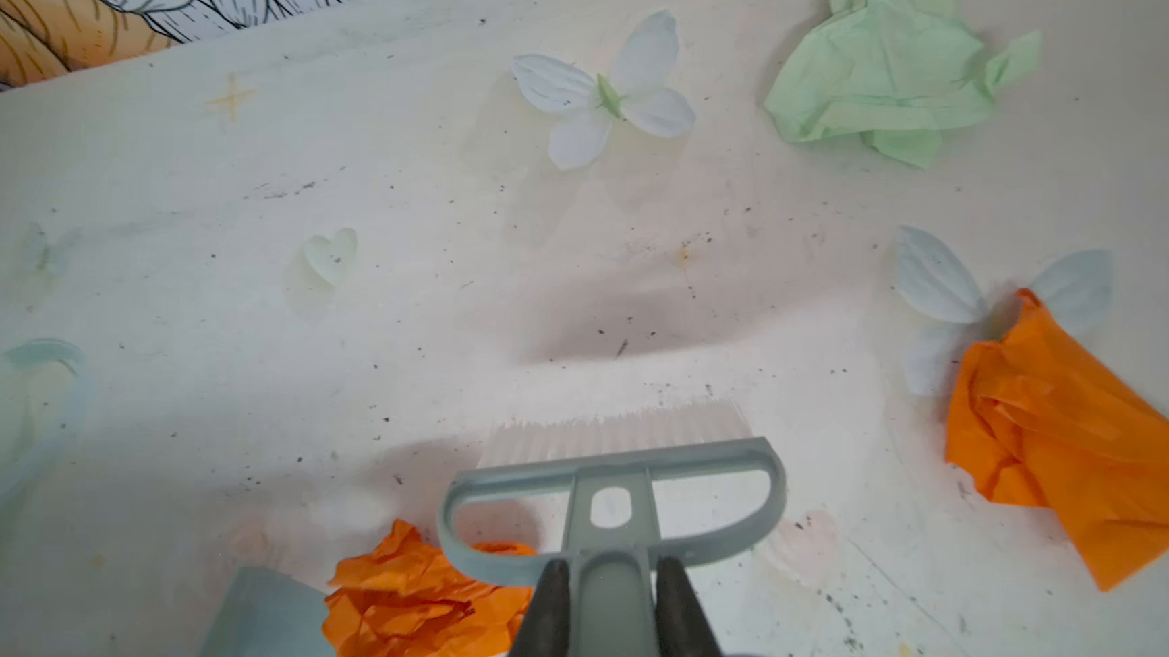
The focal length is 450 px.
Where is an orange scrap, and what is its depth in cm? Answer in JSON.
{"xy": [1060, 441], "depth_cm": 19.6}
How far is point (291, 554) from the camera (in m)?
0.24
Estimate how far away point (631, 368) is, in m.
0.24
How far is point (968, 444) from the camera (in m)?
0.20
